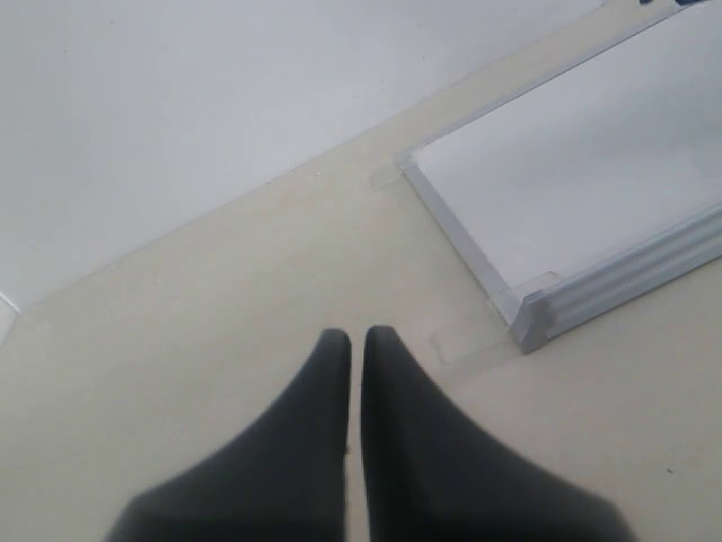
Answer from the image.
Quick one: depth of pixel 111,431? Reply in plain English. Around 45.1 centimeters.
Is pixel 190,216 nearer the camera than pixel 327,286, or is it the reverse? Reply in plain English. Closer: pixel 327,286
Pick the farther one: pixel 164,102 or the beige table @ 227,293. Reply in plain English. That would be pixel 164,102.
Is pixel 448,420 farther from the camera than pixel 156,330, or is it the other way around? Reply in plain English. Pixel 156,330 is further.
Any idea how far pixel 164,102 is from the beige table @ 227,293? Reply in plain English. It comes to 24.7 centimeters.
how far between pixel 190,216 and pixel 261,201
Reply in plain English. Around 10.8 centimeters.
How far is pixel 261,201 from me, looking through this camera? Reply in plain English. Close to 66.9 centimeters.
